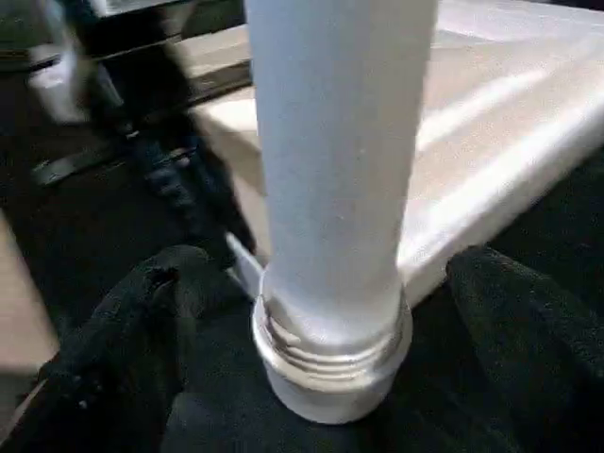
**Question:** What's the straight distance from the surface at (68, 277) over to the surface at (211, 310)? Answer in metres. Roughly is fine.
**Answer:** 0.09 m

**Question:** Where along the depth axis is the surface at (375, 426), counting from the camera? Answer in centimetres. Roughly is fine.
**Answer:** 15 cm

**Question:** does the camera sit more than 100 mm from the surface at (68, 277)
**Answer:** yes

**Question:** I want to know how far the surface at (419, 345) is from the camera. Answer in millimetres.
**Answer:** 179 mm

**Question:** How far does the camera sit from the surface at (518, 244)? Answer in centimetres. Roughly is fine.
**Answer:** 23 cm

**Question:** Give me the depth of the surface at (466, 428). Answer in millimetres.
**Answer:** 152 mm

